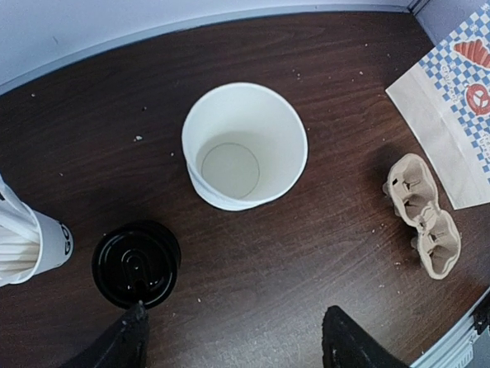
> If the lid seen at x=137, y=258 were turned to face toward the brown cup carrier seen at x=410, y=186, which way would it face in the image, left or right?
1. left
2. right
2
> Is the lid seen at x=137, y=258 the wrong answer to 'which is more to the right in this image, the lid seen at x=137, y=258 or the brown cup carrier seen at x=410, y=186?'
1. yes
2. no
1
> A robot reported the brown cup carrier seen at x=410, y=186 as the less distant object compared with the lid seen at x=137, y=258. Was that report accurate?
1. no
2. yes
1
